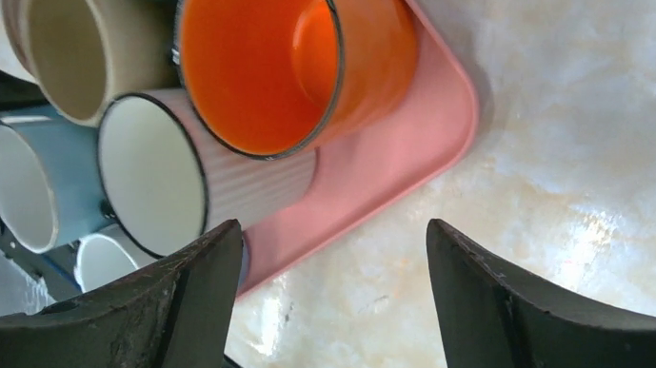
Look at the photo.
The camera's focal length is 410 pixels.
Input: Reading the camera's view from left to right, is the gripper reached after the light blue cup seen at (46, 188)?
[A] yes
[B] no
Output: [A]
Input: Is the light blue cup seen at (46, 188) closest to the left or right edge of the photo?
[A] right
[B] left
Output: [B]
